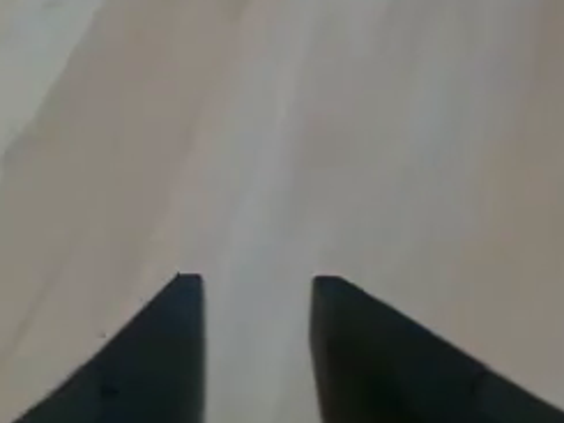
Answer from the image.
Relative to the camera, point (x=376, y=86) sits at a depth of 24.1 centimetres.
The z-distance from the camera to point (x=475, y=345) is 20.3 centimetres.
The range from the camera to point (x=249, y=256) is 20.7 centimetres.
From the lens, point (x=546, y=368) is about 20.2 centimetres away.
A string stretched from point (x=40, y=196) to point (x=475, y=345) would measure 12.5 centimetres.
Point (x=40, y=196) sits 20.7 centimetres from the camera.
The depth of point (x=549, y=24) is 26.3 centimetres.
